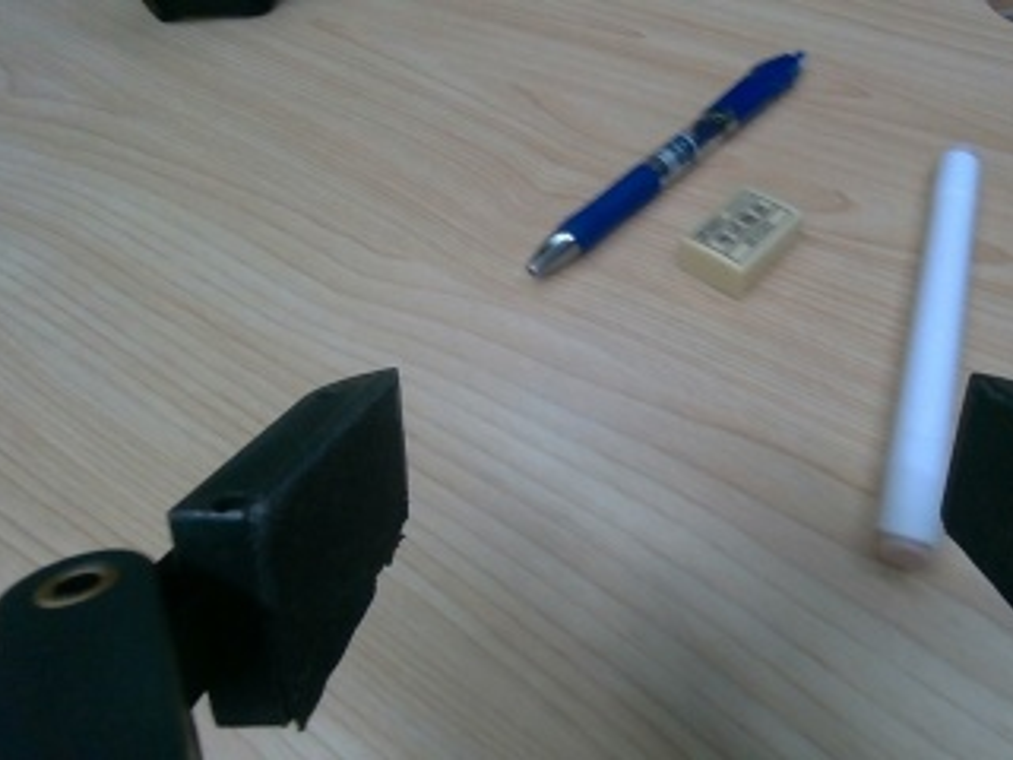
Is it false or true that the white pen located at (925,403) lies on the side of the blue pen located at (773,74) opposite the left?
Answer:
true
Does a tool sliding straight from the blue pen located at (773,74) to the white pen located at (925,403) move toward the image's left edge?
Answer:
no
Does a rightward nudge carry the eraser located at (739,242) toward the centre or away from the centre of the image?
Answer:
away from the centre
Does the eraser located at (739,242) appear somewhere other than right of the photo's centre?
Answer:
no
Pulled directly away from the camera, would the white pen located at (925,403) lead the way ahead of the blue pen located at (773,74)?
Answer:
no
